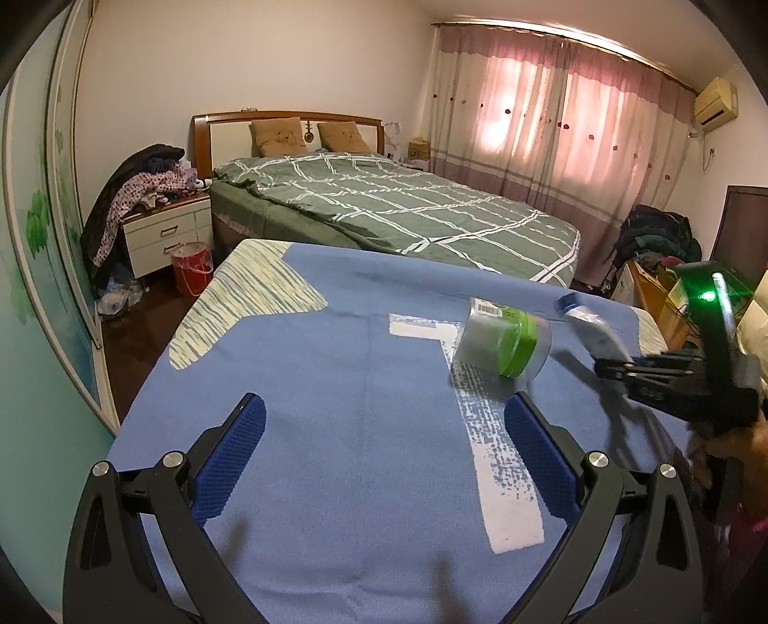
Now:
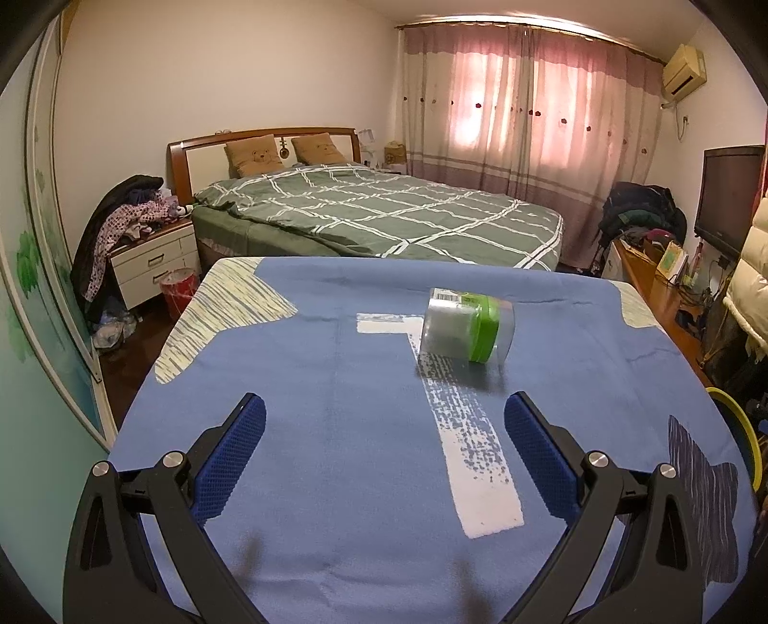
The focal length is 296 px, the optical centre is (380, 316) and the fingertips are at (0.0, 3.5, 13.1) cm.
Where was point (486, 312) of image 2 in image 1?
[525, 329]
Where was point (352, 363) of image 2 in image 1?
[384, 366]
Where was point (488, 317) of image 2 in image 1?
[527, 334]
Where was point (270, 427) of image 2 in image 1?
[294, 428]
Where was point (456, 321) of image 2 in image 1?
[491, 333]
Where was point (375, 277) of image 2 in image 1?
[408, 277]
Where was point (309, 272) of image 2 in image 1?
[340, 264]
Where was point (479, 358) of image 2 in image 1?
[511, 374]
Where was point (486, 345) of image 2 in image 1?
[520, 362]
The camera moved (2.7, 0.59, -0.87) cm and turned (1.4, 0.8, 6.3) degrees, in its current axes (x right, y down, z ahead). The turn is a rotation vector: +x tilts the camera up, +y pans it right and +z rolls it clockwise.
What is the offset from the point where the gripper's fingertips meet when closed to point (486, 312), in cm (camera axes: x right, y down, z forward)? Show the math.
Same point in image 1: (525, 329)
Lens distortion: too large to triangulate
Depth ≈ 21.7 cm
Right of the camera ≈ 8.2 cm
Down from the camera ≈ -0.3 cm
From the fingertips = (right, down, depth) - fingertips = (8.2, -0.3, 21.7) - (0.0, 3.5, 13.1) = (8.2, -3.8, 8.6) cm
Between the fingers? no
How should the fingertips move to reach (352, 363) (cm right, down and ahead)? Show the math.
Same point in image 1: (384, 366)
Lens distortion: small
Corrected for the turn = (384, 366) rotated by (-1.4, -0.8, -6.3) degrees = (386, 373)
Shift in x = 386 - 352 = 34 px
Pixels from centre = 386 - 380 = 6 px
Depth = (focal length · move right - pixels from centre · move ahead) / shift = (296 · 2.7 - 6 · (-0.87)) / 34 = (799.2 - (-5.22)) / 34 = 804.42 / 34 = 23.7 cm
Right of the camera = (x - centre x) · depth / focal length = (352 - 380) · 23.7 / 296 = -2.2 cm
Down from the camera = (y - centre y) · depth / focal length = (363 - 316) · 23.7 / 296 = 3.8 cm
From the fingertips = (right, down, depth) - fingertips = (-2.2, 3.8, 23.7) - (0.0, 3.5, 13.1) = (-2.2, 0.3, 10.6) cm
Between the fingers? no
